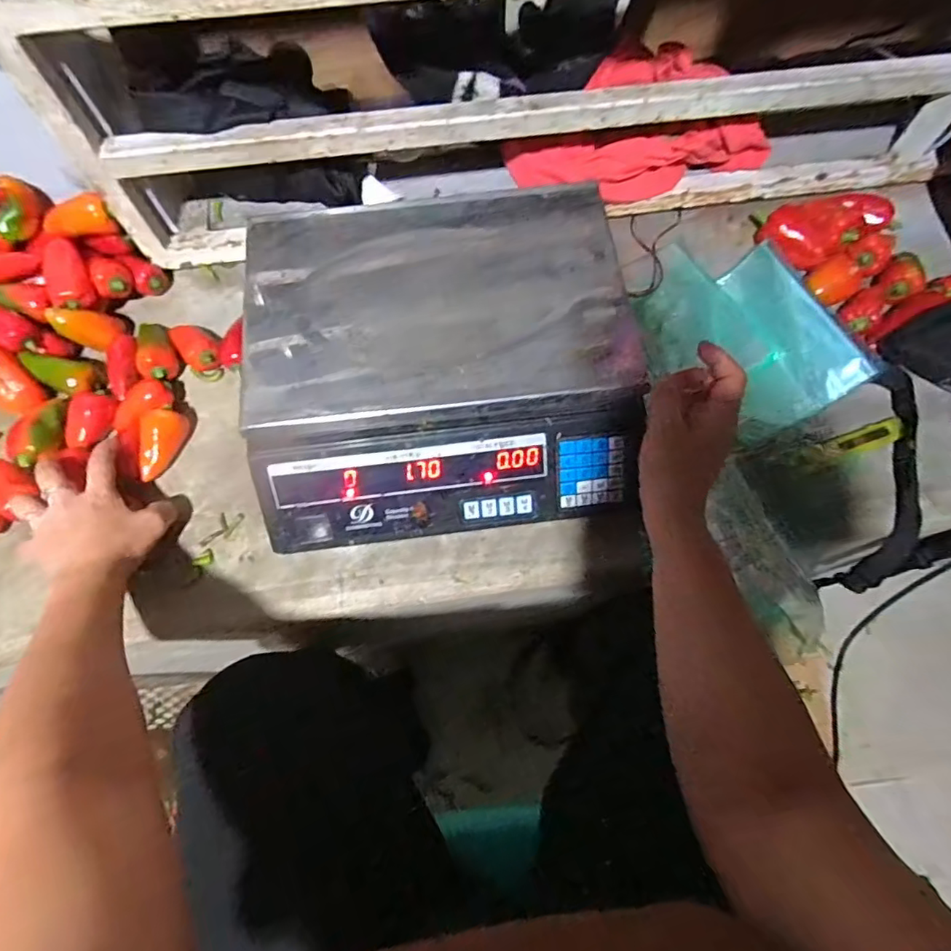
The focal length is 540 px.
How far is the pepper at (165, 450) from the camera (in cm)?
52.8
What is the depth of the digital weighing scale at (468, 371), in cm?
50.9
